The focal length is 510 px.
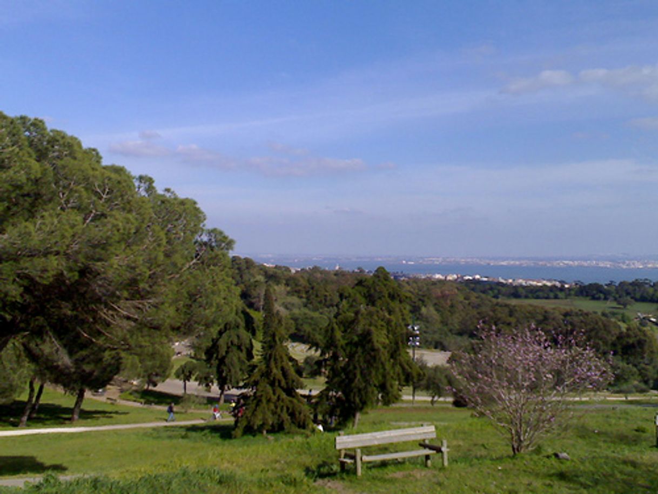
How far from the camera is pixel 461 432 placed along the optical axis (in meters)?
14.5

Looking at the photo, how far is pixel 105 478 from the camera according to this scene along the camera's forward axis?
7.11 metres

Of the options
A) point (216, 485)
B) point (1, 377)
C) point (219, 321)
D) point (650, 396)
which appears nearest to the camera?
point (216, 485)

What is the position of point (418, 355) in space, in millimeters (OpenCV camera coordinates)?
(10417, 12683, 59875)

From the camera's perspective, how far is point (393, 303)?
95.2ft

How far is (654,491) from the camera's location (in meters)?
7.54

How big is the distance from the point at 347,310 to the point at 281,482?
18.2 m

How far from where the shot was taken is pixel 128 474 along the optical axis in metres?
9.16

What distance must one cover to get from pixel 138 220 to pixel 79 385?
1732 centimetres

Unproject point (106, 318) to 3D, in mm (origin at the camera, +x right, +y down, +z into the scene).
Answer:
(-4515, 1454, 10438)

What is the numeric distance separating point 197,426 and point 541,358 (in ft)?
59.5

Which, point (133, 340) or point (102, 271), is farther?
point (133, 340)

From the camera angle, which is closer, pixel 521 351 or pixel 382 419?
pixel 521 351

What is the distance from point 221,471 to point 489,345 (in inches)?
335

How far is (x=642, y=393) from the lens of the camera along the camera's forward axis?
147 ft

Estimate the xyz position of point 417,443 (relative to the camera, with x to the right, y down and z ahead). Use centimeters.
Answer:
(207, 461, 1207)

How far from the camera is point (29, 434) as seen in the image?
858 inches

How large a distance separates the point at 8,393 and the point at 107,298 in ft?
58.2

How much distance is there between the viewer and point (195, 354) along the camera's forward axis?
148ft

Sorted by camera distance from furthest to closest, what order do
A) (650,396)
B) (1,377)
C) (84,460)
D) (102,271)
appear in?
(650,396), (1,377), (84,460), (102,271)

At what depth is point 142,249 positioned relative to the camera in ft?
33.3

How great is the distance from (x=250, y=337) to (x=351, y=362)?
16.6 metres

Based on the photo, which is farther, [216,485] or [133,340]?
[133,340]
